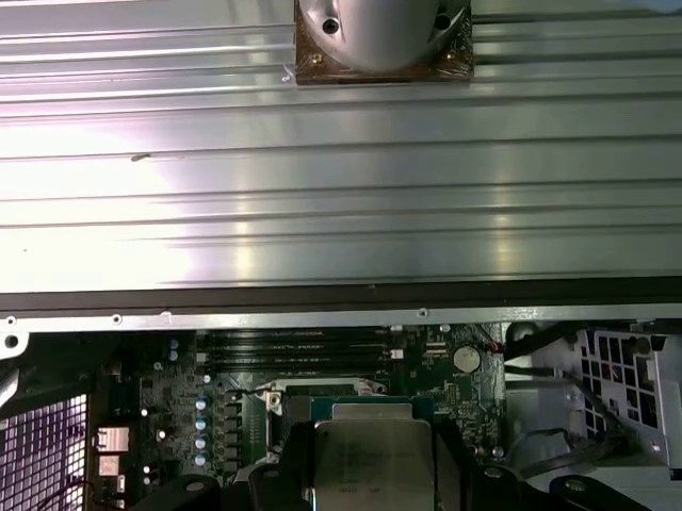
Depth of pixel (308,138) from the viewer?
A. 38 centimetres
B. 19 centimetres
A
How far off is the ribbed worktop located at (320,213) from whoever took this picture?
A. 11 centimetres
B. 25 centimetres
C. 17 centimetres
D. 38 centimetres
D
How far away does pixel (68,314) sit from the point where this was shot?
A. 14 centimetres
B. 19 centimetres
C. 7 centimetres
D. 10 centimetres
B
